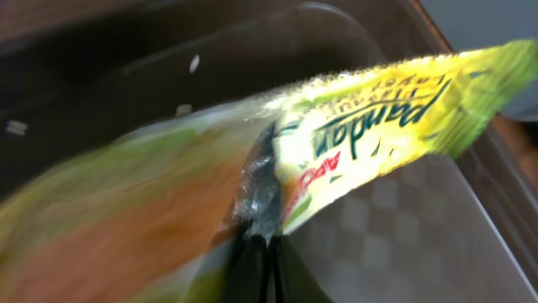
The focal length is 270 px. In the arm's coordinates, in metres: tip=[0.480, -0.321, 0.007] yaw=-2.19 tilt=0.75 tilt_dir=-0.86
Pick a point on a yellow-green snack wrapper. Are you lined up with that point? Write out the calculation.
Yellow-green snack wrapper: at (342, 139)
Where the gripper would land if lowered vertically: (264, 247)
Gap right in the picture ≈ 0.031 m
Gap up in the picture ≈ 0.043 m
Picture right, in the arm's axes = (cos(yaw), sin(yaw)) = (cos(-2.19), sin(-2.19)) = (-0.580, -0.814)
Picture up, in the arm's axes = (-sin(yaw), cos(yaw)) = (0.814, -0.580)
Move = gap right × picture right + gap up × picture up = 0.031 × (-0.580, -0.814) + 0.043 × (0.814, -0.580) = (0.017, -0.050) m
New position = tip + move = (0.480, -0.321) + (0.017, -0.050) = (0.497, -0.371) m
Distance to move = √(0.017² + (-0.050)²) = 0.053 m
Lined up (within 0.02 m)? 0.053 ≥ 0.02, so no
